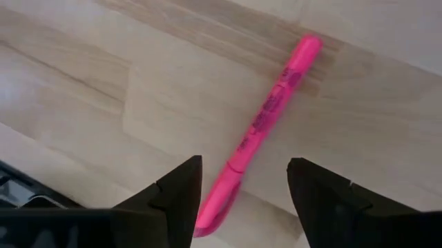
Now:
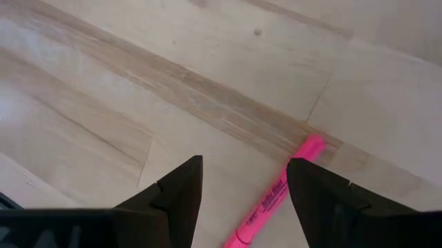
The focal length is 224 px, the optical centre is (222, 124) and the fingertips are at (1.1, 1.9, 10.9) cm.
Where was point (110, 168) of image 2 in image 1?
[90, 112]
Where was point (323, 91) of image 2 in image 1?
out of view
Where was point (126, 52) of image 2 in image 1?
out of view
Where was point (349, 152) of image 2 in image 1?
[351, 55]
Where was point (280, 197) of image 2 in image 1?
[274, 113]
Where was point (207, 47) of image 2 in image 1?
out of view
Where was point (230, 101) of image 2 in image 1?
[208, 10]
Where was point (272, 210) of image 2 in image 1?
[265, 130]
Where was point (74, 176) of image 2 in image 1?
[56, 127]
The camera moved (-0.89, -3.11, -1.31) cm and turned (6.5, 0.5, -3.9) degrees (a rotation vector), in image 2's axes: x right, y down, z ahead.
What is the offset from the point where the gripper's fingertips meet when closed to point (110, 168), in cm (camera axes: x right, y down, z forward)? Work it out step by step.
Match in image 1: (90, 112)
Lens distortion: small
Without the rotation = (90, 112) rotated by (-6.5, -0.5, 3.9) degrees = (88, 128)
Parallax in y = 128 − 168 = -40 px
Pixels from centre = 128 − 124 = 4 px
Depth = (focal length × move down − pixels from centre × move ahead) ÷ parallax = (224 × (-3.11) − 4 × (-1.31)) ÷ (-40) = (-696.64 − (-5.24)) ÷ (-40) = -691.4 ÷ (-40) = 17.3 cm
Right of the camera = (x − centre x) × depth ÷ focal length = (110 − 222) × 17.3 ÷ 224 = -8.7 cm
Down from the camera = (y − centre y) × depth ÷ focal length = (168 − 124) × 17.3 ÷ 224 = 3.4 cm
Offset = (right, down, depth) − fingertips = (-8.7, 3.4, 17.3) − (1.1, 1.9, 10.9) = (-9.8, 1.5, 6.4) cm
Between the fingers? no
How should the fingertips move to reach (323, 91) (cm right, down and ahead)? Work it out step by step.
Match in image 1: out of view, so can't triangulate
Depth by eye ≈ 11.2 cm
Right of the camera = (x − centre x) × depth ÷ focal length = (323 − 222) × 11.2 ÷ 224 = 5.0 cm
Down from the camera = (y − centre y) × depth ÷ focal length = (91 − 124) × 11.2 ÷ 224 = -1.6 cm
Offset = (right, down, depth) − fingertips = (5.0, -1.6, 11.2) − (1.1, 1.9, 10.9) = (3.9, -3.5, 0.3) cm
Between the fingers? no
